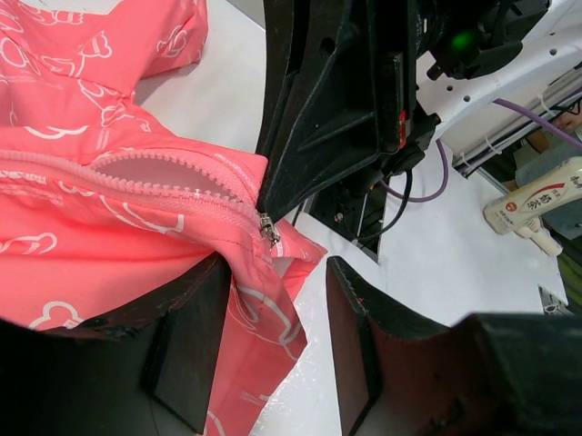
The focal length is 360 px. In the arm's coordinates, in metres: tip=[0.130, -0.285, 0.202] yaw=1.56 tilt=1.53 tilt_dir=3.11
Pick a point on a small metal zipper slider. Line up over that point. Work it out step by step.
Small metal zipper slider: pixel (267, 226)
Going straight down, the gripper lands at: (272, 264)
Offset right in the image ≈ -0.005 m
Offset up in the image ≈ 0.016 m
Image right, in the arm's axes = (cos(yaw), sin(yaw)) = (cos(1.56), sin(1.56)) = (0.011, 1.000)
Image up, in the arm's axes = (-sin(yaw), cos(yaw)) = (-1.000, 0.011)
Move = offset right · image right + offset up · image up = -0.005 · (0.011, 1.000) + 0.016 · (-1.000, 0.011) = (-0.016, -0.005) m
New position = tip + move = (0.130, -0.285) + (-0.016, -0.005) = (0.114, -0.290) m
Distance to move = √((-0.016)² + (-0.005)²) = 0.017 m
Lined up to begin with (within 0.02 m)? 0.017 < 0.02, so yes
